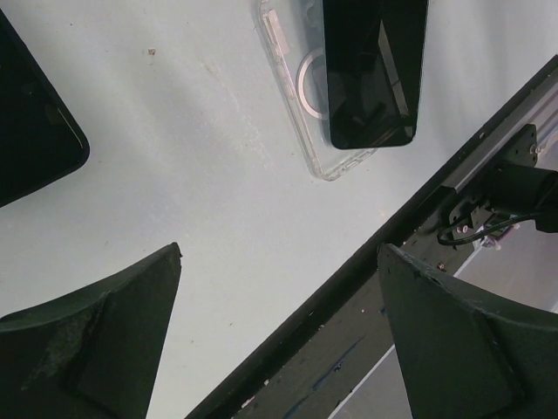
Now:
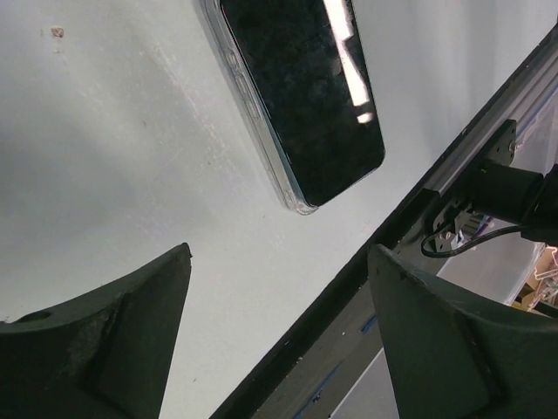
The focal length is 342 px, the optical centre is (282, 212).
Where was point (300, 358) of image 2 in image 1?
[322, 325]
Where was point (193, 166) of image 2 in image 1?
[234, 146]
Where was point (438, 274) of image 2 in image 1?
[458, 270]
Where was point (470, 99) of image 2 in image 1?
[482, 104]
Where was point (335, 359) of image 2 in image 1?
[355, 334]
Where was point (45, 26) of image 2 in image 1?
[145, 48]
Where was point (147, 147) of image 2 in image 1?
[203, 129]
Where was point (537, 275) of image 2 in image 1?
out of view
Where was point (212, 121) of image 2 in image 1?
[249, 113]
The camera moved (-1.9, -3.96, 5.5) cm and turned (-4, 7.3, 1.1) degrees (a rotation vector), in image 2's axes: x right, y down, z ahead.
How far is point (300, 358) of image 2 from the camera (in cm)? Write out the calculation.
Same point in image 1: (322, 325)
Lens distortion: small
Corrected for the turn = (322, 325) rotated by (4, -7.3, -1.1) degrees = (280, 298)
Shift in y = 298 − 358 = -60 px
Pixels from centre = 298 − 212 = 86 px
Depth = (focal length × move down − pixels from centre × move ahead) / shift = (342 × (-3.96) − 86 × 5.5) / (-60) = (-1354.32 − 473) / (-60) = -1827.32 / (-60) = 30.5 cm
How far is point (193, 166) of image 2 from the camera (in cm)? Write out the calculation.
Same point in image 1: (234, 146)
Lens distortion: small
Corrected for the turn = (234, 146) rotated by (4, -7.3, -1.1) degrees = (186, 120)
Shift in y = 120 − 166 = -46 px
Pixels from centre = 120 − 212 = -92 px
Depth = (focal length × move down − pixels from centre × move ahead) / shift = (342 × (-3.96) − (-92) × 5.5) / (-46) = (-1354.32 − (-506)) / (-46) = -848.32 / (-46) = 18.4 cm
